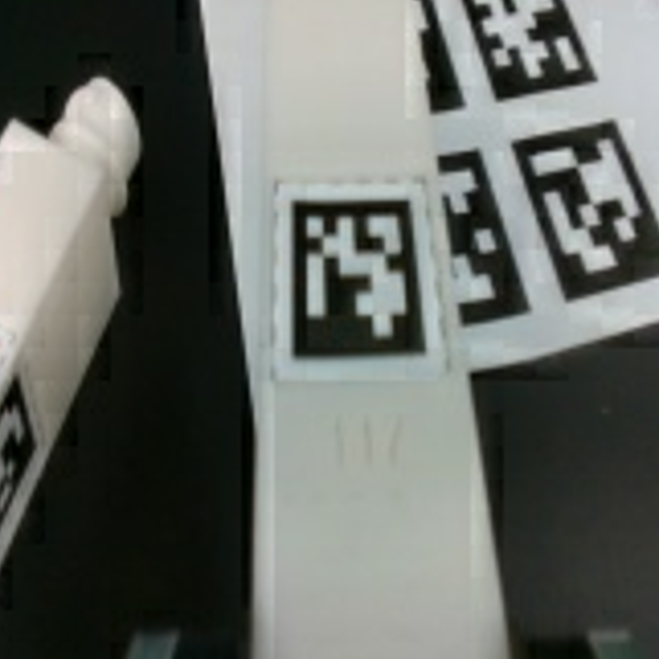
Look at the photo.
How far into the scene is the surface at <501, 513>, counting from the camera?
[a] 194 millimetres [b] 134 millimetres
[a] 194 millimetres
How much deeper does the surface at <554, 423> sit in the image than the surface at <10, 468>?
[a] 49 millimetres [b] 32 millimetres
[b] 32 millimetres
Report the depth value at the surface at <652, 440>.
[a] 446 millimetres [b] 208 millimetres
[b] 208 millimetres
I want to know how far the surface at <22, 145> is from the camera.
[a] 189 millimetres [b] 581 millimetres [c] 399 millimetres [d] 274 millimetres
[a] 189 millimetres
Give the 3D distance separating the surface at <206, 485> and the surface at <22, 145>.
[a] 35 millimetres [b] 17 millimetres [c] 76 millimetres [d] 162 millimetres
[c] 76 millimetres
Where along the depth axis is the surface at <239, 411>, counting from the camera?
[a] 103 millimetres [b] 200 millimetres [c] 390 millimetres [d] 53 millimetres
[b] 200 millimetres
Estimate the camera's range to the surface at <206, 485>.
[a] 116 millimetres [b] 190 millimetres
[b] 190 millimetres
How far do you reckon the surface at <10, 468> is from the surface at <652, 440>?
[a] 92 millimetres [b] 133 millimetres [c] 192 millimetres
[c] 192 millimetres
